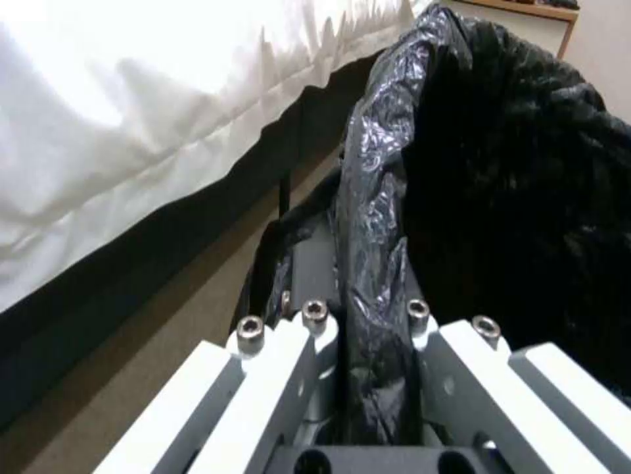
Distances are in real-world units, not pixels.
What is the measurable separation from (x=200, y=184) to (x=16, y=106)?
0.520 feet

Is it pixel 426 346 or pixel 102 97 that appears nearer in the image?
pixel 426 346

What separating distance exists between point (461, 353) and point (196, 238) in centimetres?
42.8

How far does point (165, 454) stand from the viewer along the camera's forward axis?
6.1 centimetres

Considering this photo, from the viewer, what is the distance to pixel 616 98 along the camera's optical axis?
1.160 meters

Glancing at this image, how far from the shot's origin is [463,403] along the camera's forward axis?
0.244 ft

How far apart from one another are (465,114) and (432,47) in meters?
0.053

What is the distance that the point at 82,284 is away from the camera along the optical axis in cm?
31.1

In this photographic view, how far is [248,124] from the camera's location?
378 millimetres

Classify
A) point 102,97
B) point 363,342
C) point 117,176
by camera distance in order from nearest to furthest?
1. point 363,342
2. point 102,97
3. point 117,176

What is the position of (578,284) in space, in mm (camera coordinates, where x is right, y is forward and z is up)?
(158, 191, -22)

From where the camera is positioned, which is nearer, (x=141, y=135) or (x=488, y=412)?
(x=488, y=412)

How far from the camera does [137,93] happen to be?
24.5cm

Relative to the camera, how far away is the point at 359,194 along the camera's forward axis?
0.102m

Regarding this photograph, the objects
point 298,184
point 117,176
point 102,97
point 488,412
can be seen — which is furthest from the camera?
point 298,184

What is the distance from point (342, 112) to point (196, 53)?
59.9 cm

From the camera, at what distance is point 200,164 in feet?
1.075

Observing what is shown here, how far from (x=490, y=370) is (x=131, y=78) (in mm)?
267

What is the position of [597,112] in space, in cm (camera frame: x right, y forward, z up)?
(14.5, 16.3, 4.7)

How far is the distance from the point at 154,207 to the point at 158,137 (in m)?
0.055

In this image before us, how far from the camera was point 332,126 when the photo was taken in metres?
0.804

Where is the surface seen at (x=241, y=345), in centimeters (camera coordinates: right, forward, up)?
(-2.0, 8.7, -2.2)

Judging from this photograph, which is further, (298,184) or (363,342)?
(298,184)
